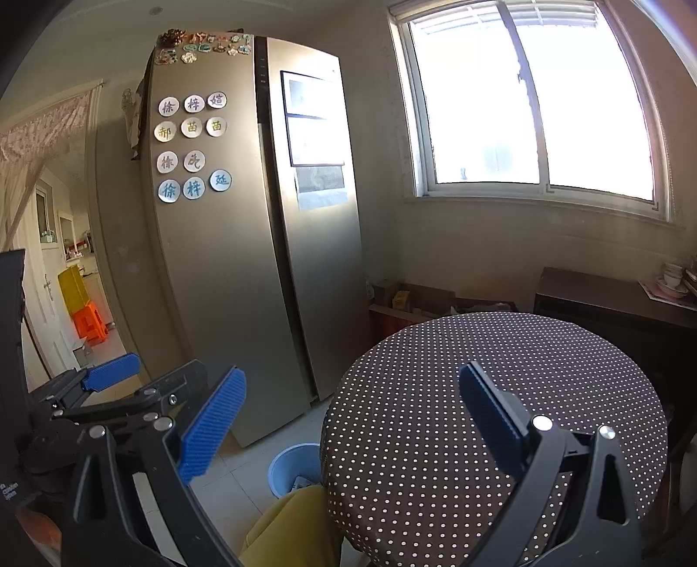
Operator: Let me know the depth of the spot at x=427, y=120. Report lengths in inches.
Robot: 55.5 in.
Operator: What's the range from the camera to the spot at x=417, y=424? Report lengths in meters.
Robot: Approximately 0.329 m.
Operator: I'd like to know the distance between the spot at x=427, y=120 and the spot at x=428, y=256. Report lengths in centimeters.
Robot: approx 89.5 cm
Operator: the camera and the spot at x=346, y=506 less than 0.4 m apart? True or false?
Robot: True.
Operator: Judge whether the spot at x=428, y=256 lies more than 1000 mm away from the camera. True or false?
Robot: True.
